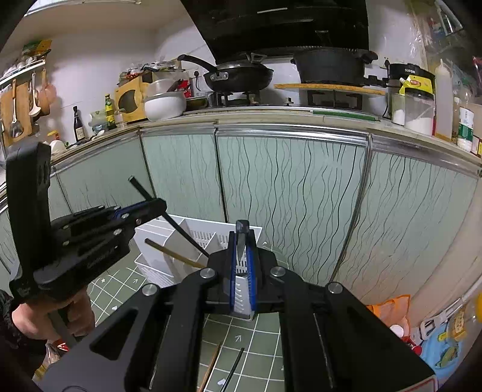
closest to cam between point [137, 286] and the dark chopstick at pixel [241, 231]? the dark chopstick at pixel [241, 231]
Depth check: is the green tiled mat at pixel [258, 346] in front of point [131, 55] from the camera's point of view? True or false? true
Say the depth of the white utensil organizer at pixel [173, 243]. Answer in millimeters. 277 mm
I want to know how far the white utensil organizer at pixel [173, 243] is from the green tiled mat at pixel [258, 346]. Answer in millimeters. 246 mm
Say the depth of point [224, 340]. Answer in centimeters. 26.5 cm
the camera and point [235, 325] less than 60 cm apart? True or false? true
